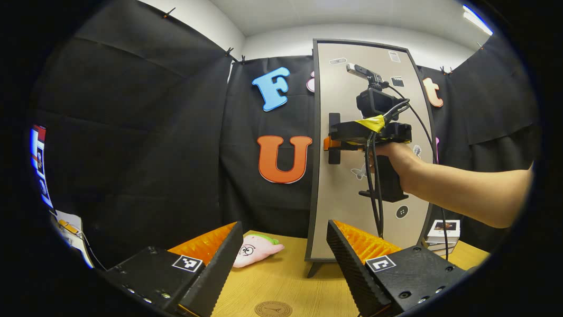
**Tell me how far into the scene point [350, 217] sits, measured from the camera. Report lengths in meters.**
roughly 0.421 meters

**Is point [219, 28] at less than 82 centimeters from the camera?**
no

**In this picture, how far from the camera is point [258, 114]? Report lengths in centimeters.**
roughly 106.9 centimeters

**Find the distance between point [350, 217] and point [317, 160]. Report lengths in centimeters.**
roughly 20.8 centimeters

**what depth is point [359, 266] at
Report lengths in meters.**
roughly 0.075 meters

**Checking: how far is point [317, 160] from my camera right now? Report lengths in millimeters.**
roughly 454 millimeters

